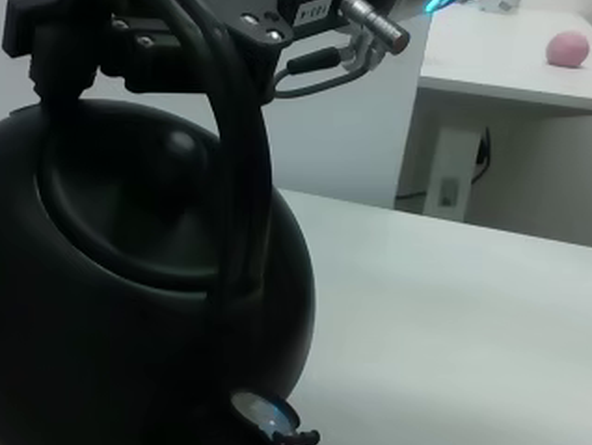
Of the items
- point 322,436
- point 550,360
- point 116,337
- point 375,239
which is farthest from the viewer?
point 375,239

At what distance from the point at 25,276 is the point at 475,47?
1.803 metres

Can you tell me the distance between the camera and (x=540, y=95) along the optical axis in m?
1.737

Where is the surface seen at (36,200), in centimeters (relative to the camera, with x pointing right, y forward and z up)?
(-7.4, 32.2, 0.6)

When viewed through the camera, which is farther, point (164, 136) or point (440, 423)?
point (440, 423)

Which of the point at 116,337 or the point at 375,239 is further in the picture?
the point at 375,239

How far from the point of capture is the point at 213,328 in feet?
1.038

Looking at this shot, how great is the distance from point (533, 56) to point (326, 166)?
4.130ft

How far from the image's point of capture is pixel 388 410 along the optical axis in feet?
1.688

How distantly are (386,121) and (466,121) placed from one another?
1.020m

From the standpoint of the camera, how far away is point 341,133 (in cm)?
83.2

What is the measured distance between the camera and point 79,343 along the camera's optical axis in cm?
31.0

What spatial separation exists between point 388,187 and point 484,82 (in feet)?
3.052

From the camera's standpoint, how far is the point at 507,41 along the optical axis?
7.031ft

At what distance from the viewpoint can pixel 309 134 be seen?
2.743ft

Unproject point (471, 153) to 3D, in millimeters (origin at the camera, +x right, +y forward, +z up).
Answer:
(279, 1832, 109)

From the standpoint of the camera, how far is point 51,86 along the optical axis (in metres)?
0.341

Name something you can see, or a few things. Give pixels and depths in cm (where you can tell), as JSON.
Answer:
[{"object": "teapot", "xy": [105, 321], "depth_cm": 31.1}, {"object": "arched handle", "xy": [216, 107]}]
